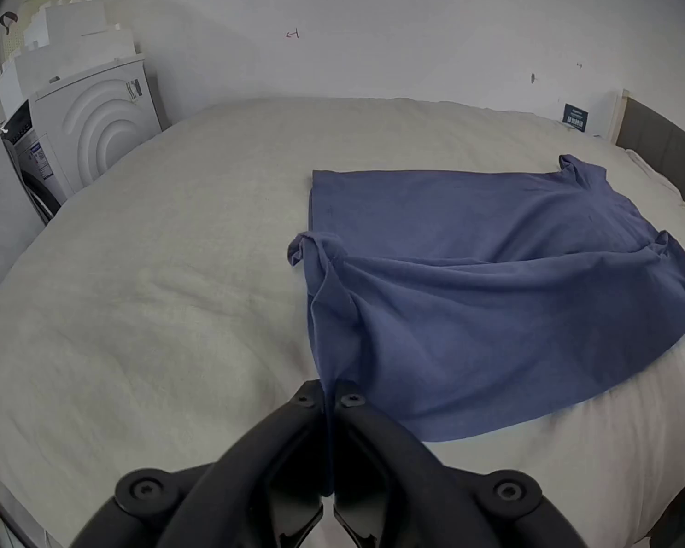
Is pixel x=492, y=343 less than 20 centimeters from the camera? True or false?

True

Is pixel x=352, y=195 less than 21 centimeters from the camera? True or false?

False

Is pixel x=219, y=240 less than 50 centimeters from the camera? True or false?

True

Is pixel x=269, y=217 less than 10 centimeters from the camera? True or false?

False

Is pixel x=239, y=188 less than 50 centimeters from the camera? True or false?

True

Is pixel x=362, y=167 less than 70 centimeters from the camera? True or false?

True

What's the depth of pixel x=403, y=284 in this frame, in centimetres?

18.4 centimeters, roughly.

How far are pixel x=219, y=240 and pixel x=239, y=188 from each other, in centimetres?

Roughly 10.8 centimeters in a straight line.

